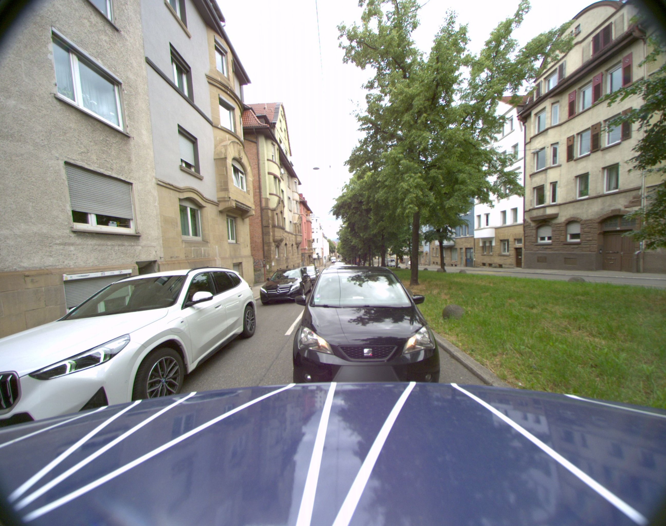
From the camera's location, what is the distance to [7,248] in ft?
15.4

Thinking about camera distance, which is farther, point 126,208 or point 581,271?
point 581,271

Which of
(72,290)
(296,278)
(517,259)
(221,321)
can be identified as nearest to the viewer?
(221,321)

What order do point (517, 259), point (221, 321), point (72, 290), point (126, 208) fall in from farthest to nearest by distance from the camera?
point (517, 259) → point (126, 208) → point (72, 290) → point (221, 321)

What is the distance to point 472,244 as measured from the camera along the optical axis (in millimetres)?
32359

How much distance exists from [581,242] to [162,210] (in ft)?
87.9

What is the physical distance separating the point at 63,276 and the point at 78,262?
19.8 inches

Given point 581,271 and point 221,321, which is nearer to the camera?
point 221,321

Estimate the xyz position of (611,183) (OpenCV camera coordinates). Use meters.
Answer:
(19.20, -5.70, 16.20)

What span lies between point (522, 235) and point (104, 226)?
31.0 meters

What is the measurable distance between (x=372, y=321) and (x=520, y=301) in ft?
20.0

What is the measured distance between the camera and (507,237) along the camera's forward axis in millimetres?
25546

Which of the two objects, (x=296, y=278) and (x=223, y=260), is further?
(x=223, y=260)

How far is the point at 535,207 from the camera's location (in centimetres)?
2134

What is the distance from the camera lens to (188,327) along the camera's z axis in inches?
125

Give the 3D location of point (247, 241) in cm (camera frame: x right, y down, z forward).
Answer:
(-630, -173, 1699)

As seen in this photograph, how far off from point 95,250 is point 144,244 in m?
1.62

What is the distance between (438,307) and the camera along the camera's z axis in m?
6.82

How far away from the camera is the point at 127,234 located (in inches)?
295

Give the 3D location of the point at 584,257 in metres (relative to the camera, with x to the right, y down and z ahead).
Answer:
(18.71, -0.62, 17.46)

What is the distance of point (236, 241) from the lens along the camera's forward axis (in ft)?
51.2

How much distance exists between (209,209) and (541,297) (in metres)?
14.3

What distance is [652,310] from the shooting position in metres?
4.88
